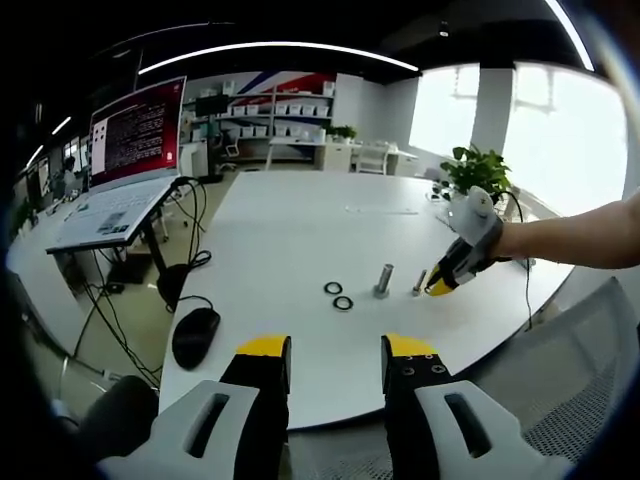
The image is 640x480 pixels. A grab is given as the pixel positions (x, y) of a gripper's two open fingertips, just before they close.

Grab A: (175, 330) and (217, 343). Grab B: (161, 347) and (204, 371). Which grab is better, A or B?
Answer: A

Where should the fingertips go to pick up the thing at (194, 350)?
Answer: [[170, 339], [214, 354]]

